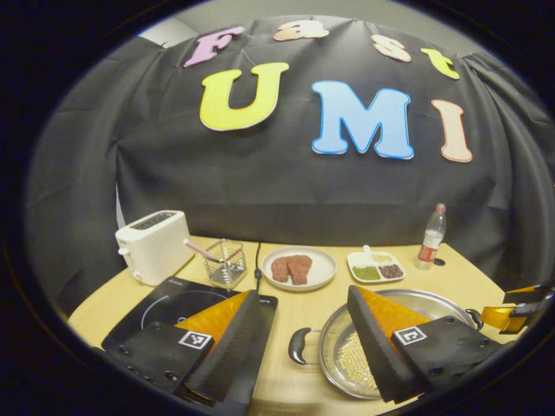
How far does the induction cooktop located at (158, 303) lie from the point of view of this shot, in millimetres?
The induction cooktop located at (158, 303) sits 274 millimeters from the camera.
If I'm looking through this camera, how far away is the spot at (389, 210), in millimetres?
The estimated depth of the spot at (389, 210) from the camera is 573 millimeters.
Tell me if the spot at (296, 169) is beyond 1000 millimeters from the camera. (yes/no)
no
In this picture, how far from the camera is the spot at (213, 137), in millimetres?
In camera coordinates, the spot at (213, 137) has a depth of 593 millimeters.
